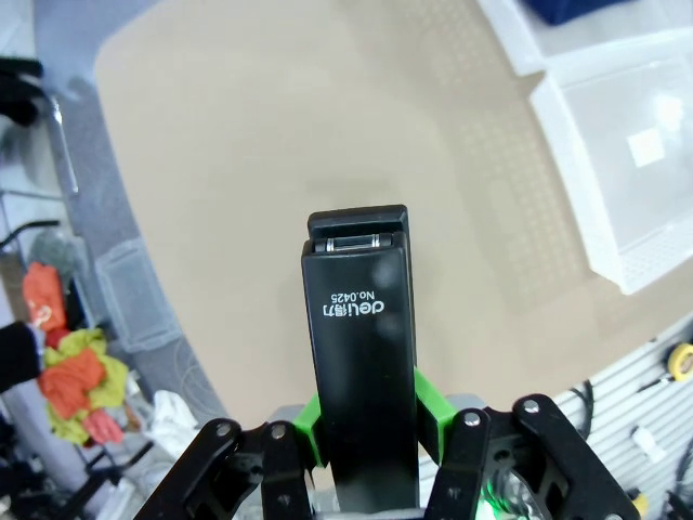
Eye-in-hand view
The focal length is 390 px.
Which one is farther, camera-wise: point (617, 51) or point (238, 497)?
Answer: point (617, 51)
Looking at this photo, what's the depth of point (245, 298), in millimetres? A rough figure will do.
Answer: 388
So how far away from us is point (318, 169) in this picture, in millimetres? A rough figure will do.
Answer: 366
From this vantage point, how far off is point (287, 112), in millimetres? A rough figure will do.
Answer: 360
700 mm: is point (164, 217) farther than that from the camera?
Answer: No
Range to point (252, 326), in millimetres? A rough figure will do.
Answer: 392
